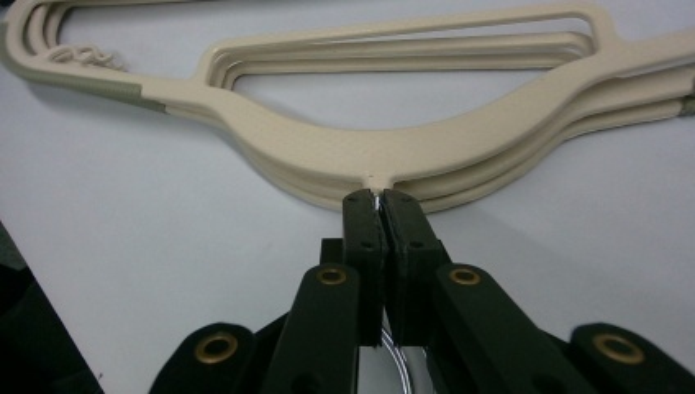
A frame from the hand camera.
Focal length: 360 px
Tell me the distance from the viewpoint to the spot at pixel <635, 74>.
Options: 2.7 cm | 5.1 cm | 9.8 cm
9.8 cm
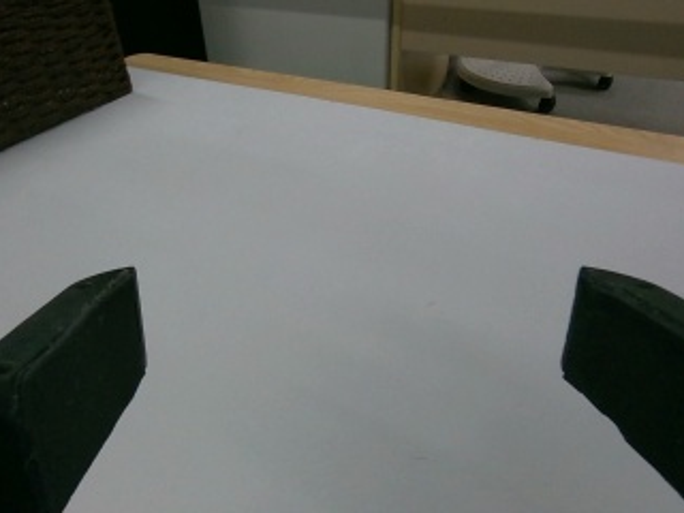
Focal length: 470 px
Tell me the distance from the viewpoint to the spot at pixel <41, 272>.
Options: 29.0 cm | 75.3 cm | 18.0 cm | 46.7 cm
29.0 cm
